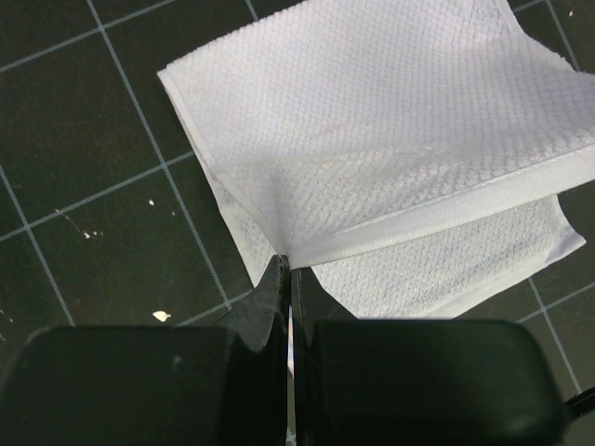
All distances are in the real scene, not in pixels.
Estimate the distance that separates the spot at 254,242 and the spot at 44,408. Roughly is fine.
roughly 23 centimetres

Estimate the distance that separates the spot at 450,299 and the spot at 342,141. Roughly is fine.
roughly 14 centimetres

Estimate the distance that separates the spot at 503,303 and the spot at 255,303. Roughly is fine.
roughly 25 centimetres

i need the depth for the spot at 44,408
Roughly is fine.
roughly 3 centimetres

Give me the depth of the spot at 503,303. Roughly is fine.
roughly 27 centimetres

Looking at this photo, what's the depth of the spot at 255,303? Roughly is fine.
roughly 10 centimetres

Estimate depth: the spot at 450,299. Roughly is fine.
roughly 27 centimetres

